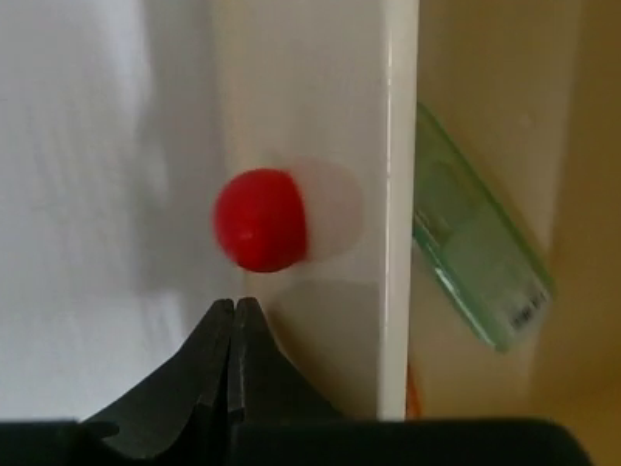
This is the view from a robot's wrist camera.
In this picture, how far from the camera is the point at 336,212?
9.9 cm
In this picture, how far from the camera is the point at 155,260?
15.0 cm
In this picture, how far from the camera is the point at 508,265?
17.9 cm
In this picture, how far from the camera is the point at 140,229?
14.5 cm
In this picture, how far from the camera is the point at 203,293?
15.9 cm
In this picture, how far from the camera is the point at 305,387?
9.0 cm
